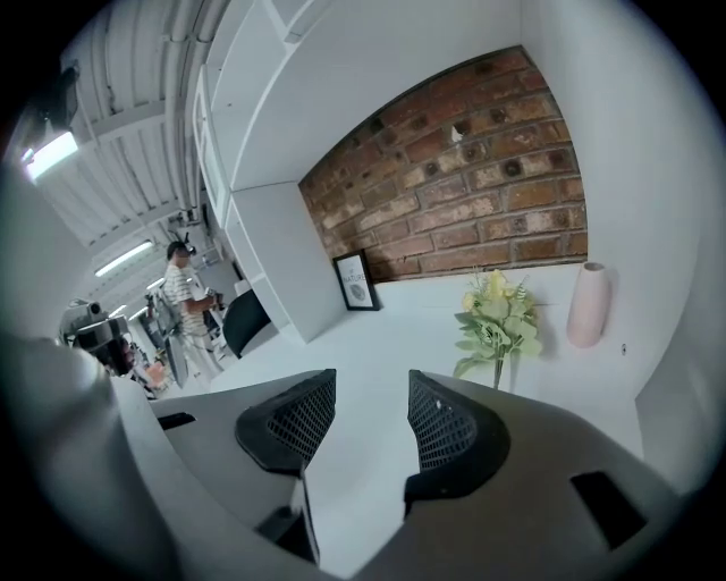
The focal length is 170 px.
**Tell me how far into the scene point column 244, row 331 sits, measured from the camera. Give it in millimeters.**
631 millimeters

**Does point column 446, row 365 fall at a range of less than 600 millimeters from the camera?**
yep

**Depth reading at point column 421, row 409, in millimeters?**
87 millimeters

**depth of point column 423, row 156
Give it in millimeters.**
330 millimeters

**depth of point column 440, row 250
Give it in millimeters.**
425 millimeters

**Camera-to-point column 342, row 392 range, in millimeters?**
296 millimeters

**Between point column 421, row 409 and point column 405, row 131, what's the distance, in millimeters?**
506 millimeters

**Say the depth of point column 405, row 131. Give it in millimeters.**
317 millimeters

